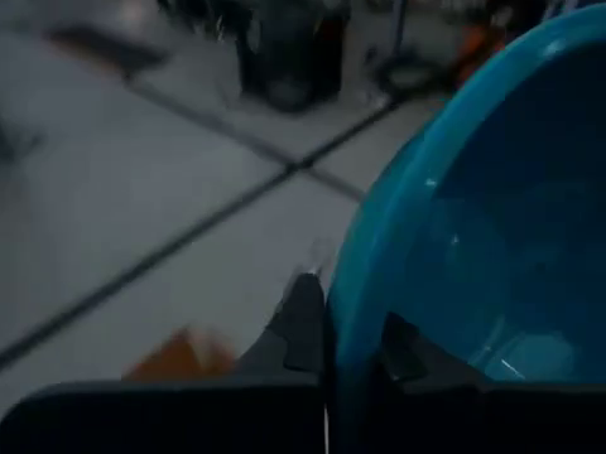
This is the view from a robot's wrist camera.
**the depth at pixel (472, 325)? Roughly is fine. Write numbers in words.**
fourteen centimetres

**what depth is pixel (547, 146) at
Roughly is fine. Write numbers in words.**
thirteen centimetres

**So how far away from us is pixel (467, 95) in this picture? Roughly is fine. Write numbers in words.**
eight centimetres

**From the camera, how far is pixel (294, 318)? Roughly is fine. Write numbers in words.**
eight centimetres

**Are the camera and pixel (351, 295) separated by more than 3 centimetres? True or false?**
true

